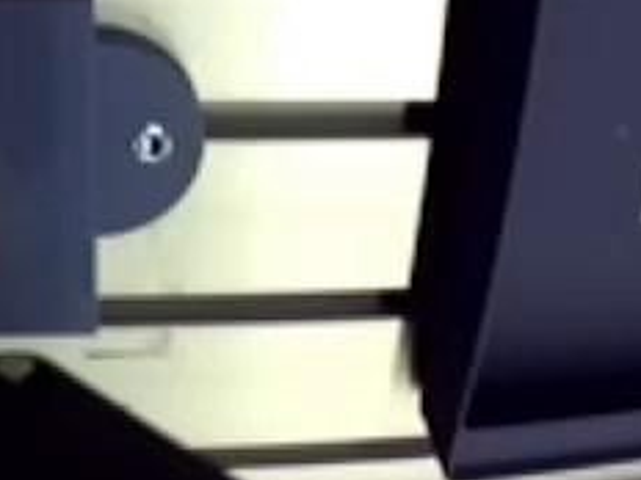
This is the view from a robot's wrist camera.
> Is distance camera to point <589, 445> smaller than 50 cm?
Yes.
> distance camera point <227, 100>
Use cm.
~22.2 cm.
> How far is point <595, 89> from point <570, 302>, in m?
~0.058 m.
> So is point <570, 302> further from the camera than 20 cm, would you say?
Yes.
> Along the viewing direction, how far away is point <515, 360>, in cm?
~27.0 cm.
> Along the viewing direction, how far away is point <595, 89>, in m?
~0.232 m.
